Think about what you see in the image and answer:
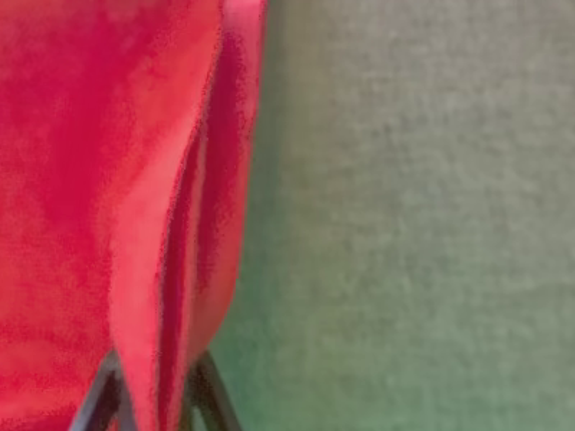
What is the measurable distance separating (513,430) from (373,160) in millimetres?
46

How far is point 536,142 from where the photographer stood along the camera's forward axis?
0.119m

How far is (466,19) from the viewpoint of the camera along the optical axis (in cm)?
12.6

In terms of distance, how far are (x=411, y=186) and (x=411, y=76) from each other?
0.060 feet

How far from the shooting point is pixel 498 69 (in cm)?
12.3

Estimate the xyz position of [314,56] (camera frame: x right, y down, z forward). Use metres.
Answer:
(0.004, -0.026, 0.125)

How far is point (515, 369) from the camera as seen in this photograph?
0.110 meters

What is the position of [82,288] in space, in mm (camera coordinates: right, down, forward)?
(-33, 11, 110)

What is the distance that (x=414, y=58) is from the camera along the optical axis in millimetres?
124

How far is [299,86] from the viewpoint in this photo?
124mm

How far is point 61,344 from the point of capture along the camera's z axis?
0.355 feet

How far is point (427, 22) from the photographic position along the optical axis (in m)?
0.126

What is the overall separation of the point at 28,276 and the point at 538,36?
8.9 cm

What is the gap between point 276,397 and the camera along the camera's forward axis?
109mm

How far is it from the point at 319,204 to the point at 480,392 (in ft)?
0.122

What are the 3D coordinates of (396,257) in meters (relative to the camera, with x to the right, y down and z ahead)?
(0.016, 0.007, 0.115)
